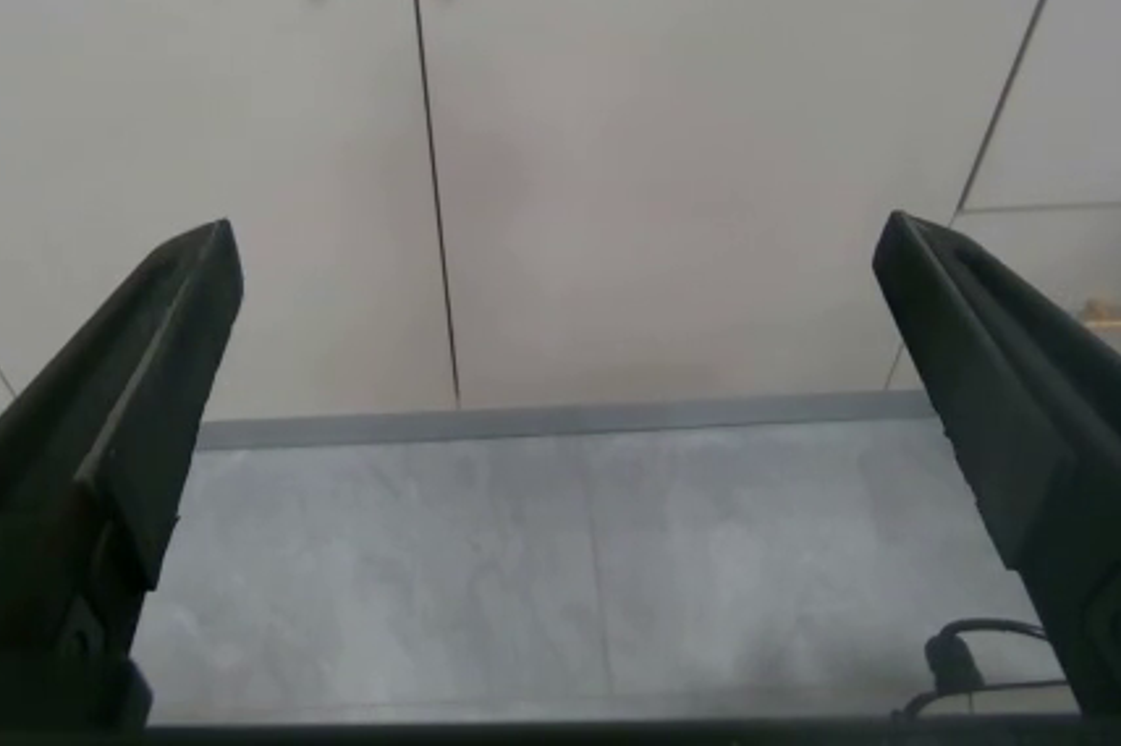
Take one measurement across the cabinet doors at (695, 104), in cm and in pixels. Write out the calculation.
Actual span ≈ 40.1 cm
Edge pixels: (433, 104), (991, 104)
Span in pixels = 991 - 433 = 558 px
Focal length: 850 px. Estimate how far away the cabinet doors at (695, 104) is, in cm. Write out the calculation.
Depth = focal length × actual span / span in pixels = 850 × 40.1 / 558 = 61.1 cm
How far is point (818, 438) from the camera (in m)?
0.888
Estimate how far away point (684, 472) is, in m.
0.860
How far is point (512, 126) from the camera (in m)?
0.604
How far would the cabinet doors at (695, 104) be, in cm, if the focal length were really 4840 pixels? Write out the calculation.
Depth = focal length × actual span / span in pixels = 4840 × 40.1 / 558 = 347.8 cm
